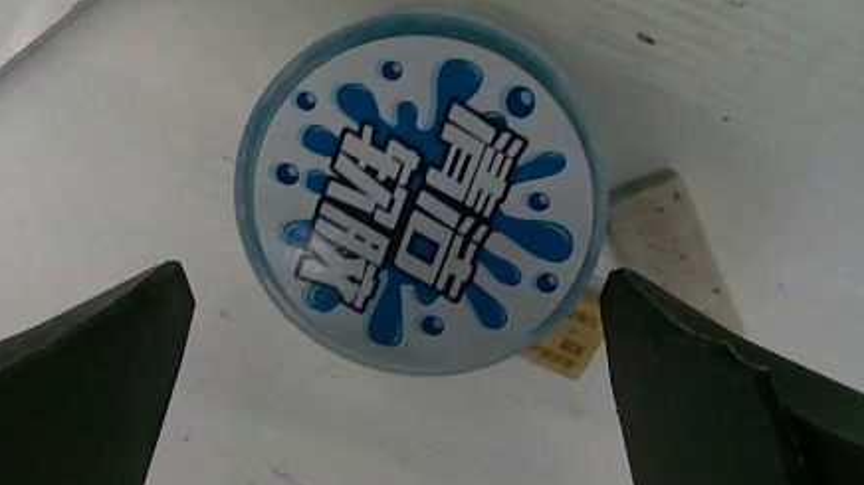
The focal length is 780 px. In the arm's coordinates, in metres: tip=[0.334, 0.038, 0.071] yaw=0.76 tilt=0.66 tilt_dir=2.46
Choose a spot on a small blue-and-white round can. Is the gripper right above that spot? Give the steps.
Small blue-and-white round can: at (419, 189)
Spot straight below the gripper: (393, 285)
Offset right in the image ~ 0.006 m
Offset up in the image ~ 0.023 m
Image right, in the arm's axes = (cos(yaw), sin(yaw)) = (cos(0.76), sin(0.76)) = (0.725, 0.689)
Image up, in the arm's axes = (-sin(yaw), cos(yaw)) = (-0.689, 0.725)
Move = offset right * image right + offset up * image up = 0.006 * (0.725, 0.689) + 0.023 * (-0.689, 0.725) = (-0.011, 0.021) m
Goal = tip + move = (0.334, 0.038) + (-0.011, 0.021) = (0.323, 0.059) m
Length of the move = sqrt((-0.011)**2 + 0.021**2) = 0.024 m
Lined up (within 0.02 m)? 0.024 >= 0.02, so no
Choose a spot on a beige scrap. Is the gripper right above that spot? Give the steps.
Beige scrap: at (674, 248)
Spot straight below the gripper: (393, 285)
Offset right in the image ~ 0.062 m
Offset up in the image ~ -0.004 m
Image right, in the arm's axes = (cos(yaw), sin(yaw)) = (cos(0.76), sin(0.76)) = (0.725, 0.689)
Image up, in the arm's axes = (-sin(yaw), cos(yaw)) = (-0.689, 0.725)
Move = offset right * image right + offset up * image up = 0.062 * (0.725, 0.689) + (-0.004) * (-0.689, 0.725) = (0.048, 0.040) m
Goal = tip + move = (0.334, 0.038) + (0.048, 0.040) = (0.382, 0.078) m
Length of the move = sqrt(0.048**2 + 0.040**2) = 0.062 m
Lined up (within 0.02 m)? 0.062 >= 0.02, so no
